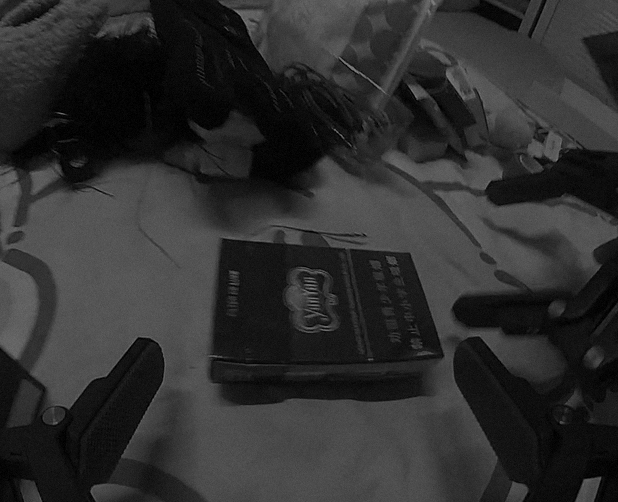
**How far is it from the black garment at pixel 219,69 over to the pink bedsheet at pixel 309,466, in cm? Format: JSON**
{"value_cm": 18.7}

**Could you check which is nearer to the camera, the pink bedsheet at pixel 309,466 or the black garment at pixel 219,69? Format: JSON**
{"value": "pink bedsheet"}

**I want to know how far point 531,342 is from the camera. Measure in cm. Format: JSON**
{"value_cm": 16.8}

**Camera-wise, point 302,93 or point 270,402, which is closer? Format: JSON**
{"value": "point 270,402"}

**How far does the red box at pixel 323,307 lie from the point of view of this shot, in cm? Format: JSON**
{"value_cm": 13.3}

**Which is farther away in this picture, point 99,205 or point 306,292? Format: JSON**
{"value": "point 99,205"}

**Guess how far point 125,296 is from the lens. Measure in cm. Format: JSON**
{"value_cm": 14.9}

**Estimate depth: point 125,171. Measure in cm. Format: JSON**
{"value_cm": 19.9}

